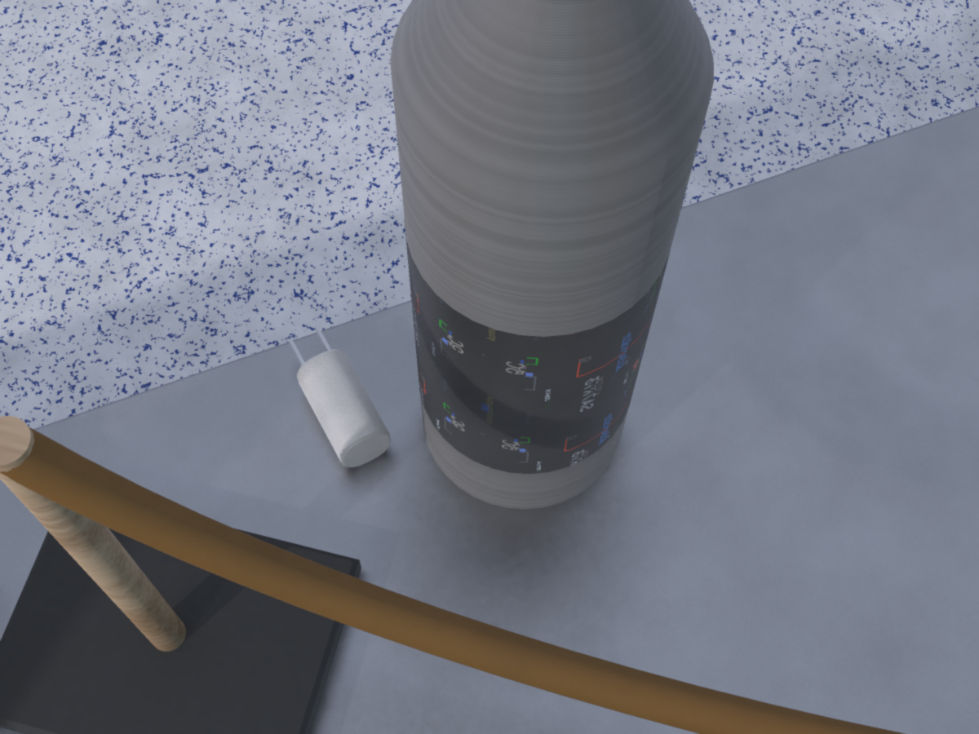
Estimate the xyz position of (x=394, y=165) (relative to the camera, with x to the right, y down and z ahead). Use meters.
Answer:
(-0.105, -0.223, 1.380)

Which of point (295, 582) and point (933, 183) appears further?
point (933, 183)

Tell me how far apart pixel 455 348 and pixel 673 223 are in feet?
0.288

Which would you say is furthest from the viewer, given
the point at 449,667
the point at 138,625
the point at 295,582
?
the point at 449,667

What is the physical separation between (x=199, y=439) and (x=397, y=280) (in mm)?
784

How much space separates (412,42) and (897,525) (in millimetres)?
316

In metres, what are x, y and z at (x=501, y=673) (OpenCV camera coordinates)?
(0.004, 0.092, 0.377)

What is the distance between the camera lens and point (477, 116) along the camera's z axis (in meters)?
0.313

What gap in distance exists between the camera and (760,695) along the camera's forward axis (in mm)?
494

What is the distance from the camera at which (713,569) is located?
1.695 feet

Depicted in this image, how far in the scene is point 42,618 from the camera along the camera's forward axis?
48.9 centimetres

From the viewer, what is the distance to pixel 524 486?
0.504m

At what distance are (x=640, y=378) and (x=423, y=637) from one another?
8.59 inches

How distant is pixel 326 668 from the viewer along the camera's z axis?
486 millimetres

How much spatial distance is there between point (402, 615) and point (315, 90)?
1.138 m

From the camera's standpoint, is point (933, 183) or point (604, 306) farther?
point (933, 183)

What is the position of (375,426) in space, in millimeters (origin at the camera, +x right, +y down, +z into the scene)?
(-47, 25, 518)

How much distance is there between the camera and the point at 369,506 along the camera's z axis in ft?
1.730

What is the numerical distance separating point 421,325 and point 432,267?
55 mm

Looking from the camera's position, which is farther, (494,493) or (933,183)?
(933,183)

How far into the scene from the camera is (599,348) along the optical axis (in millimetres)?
406

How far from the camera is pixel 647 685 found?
14.87 inches

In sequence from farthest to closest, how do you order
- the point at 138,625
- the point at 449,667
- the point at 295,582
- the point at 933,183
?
the point at 933,183
the point at 449,667
the point at 138,625
the point at 295,582
